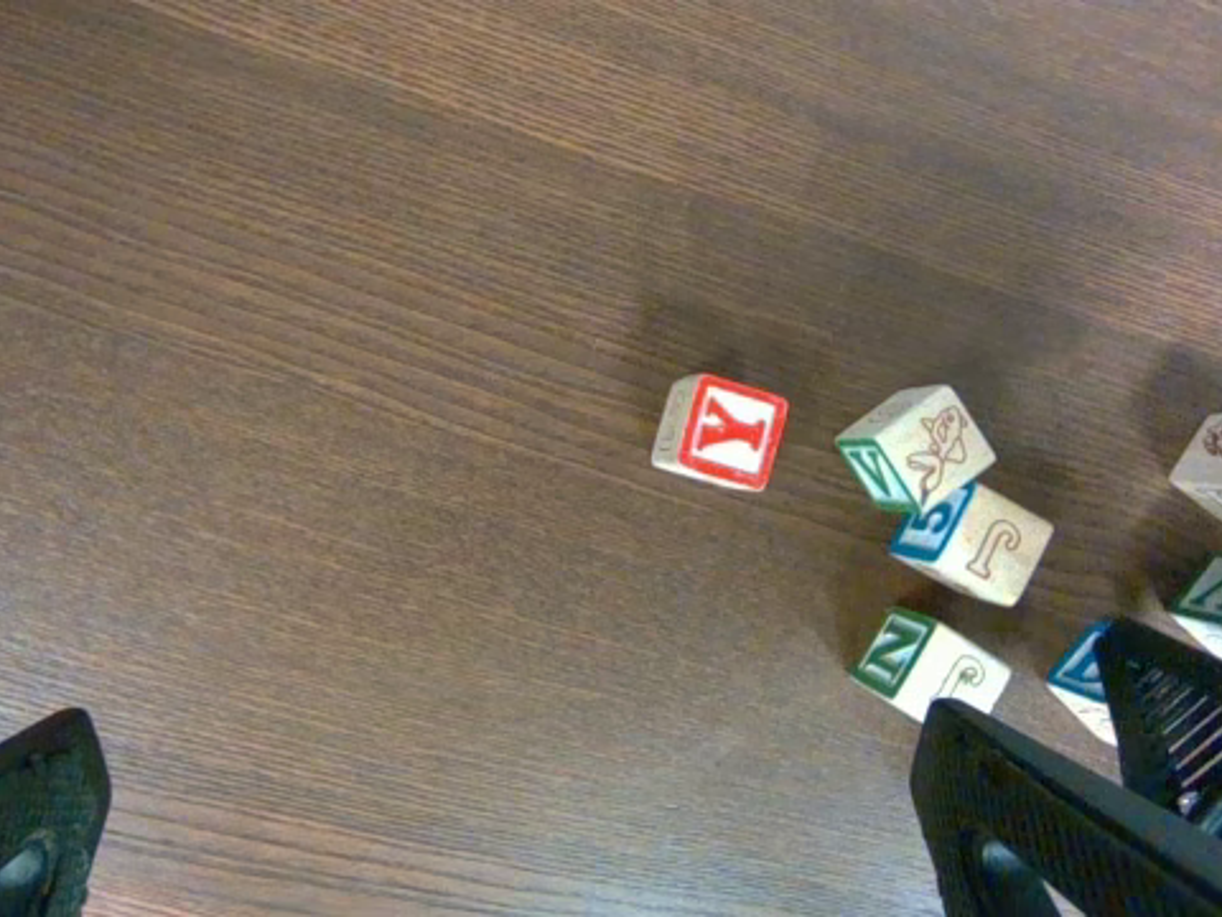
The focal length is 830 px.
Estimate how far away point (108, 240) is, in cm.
26.8
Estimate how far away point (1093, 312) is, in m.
0.300
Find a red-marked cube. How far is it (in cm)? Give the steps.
Pixel: (721, 431)
Endpoints: (665, 415), (775, 448)
Size in pixels = √((775 − 665)² + (448 − 415)²) = 115 px
True size ≈ 3.5 cm
Depth = focal length × true size ÷ size in pixels = 830 × 3.5 ÷ 115 = 25.3 cm
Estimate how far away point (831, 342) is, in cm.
29.0
